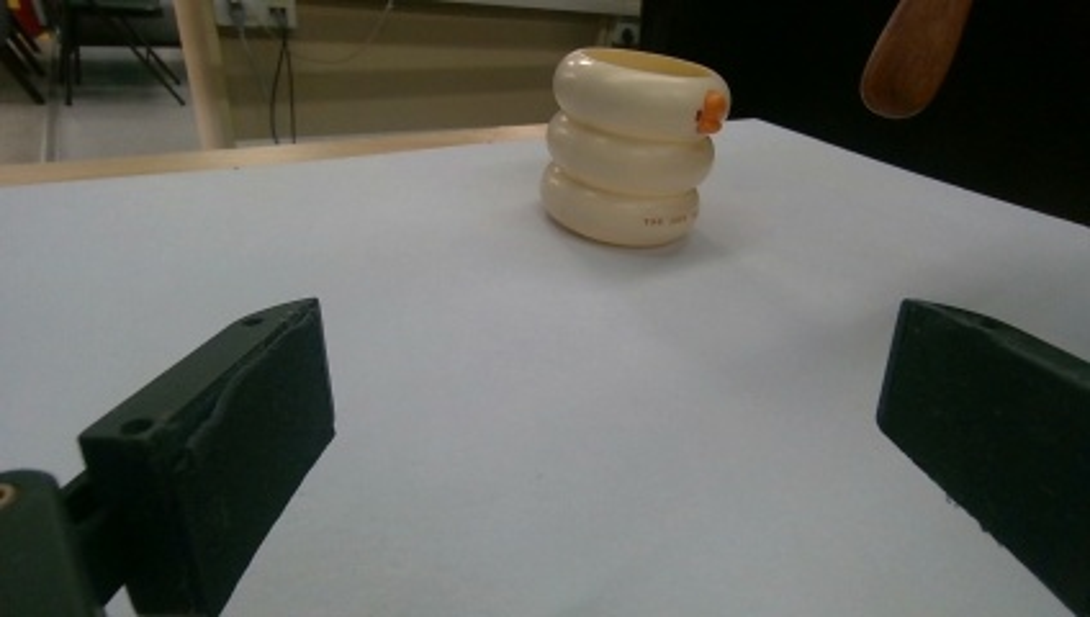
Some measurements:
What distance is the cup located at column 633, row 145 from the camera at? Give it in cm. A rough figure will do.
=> Looks like 31 centimetres.
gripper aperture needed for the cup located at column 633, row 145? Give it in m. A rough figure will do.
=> 0.10 metres, roughly.
